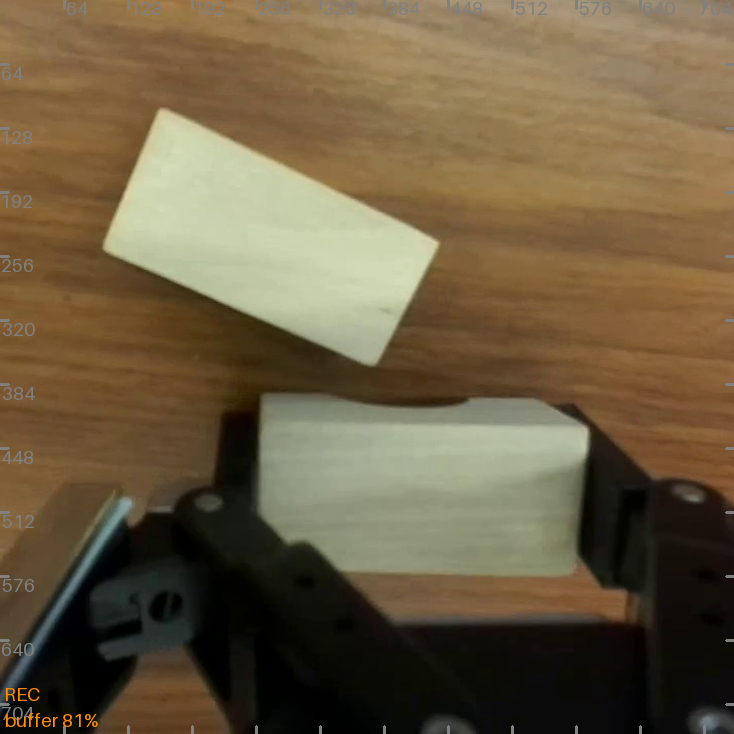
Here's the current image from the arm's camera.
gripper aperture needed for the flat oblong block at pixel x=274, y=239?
The flat oblong block at pixel x=274, y=239: about 3.0 centimetres.
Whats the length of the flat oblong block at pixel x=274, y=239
Estimated 6.2 centimetres.
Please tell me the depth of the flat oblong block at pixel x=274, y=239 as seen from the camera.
Looks like 15.0 centimetres.
